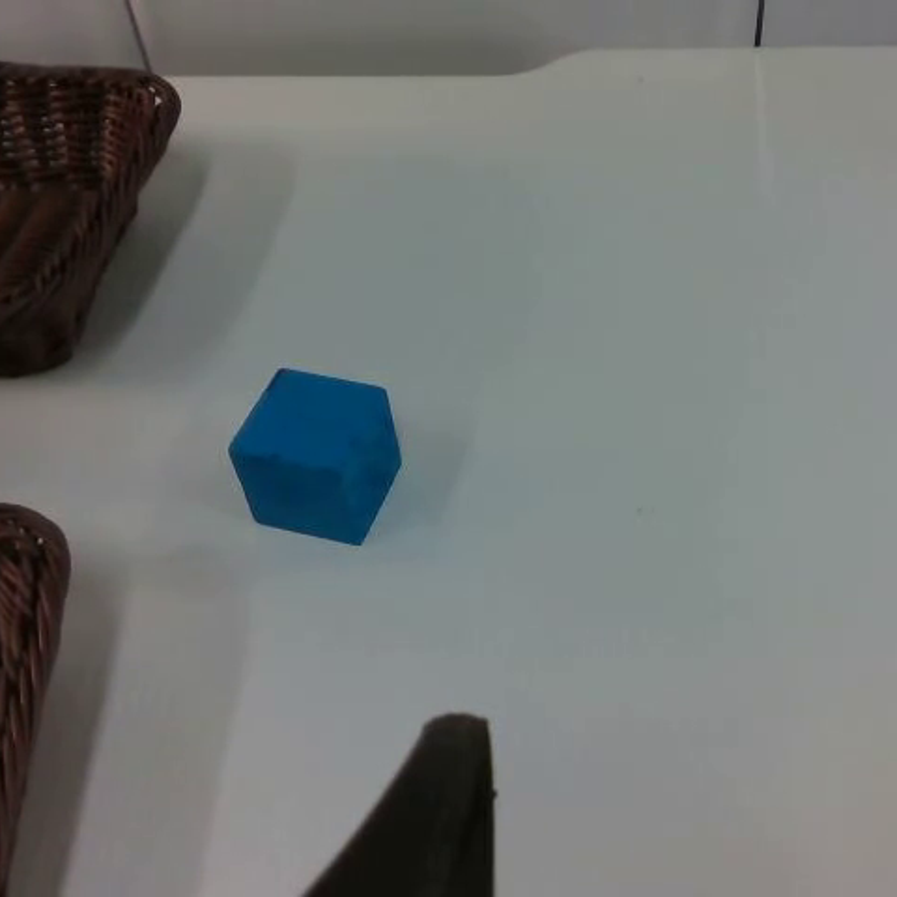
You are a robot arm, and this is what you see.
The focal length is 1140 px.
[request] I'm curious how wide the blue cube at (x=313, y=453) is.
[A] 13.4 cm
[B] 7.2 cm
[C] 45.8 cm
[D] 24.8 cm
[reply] [B]
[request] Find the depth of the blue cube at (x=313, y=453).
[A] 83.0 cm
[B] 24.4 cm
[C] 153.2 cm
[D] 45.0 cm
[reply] [D]
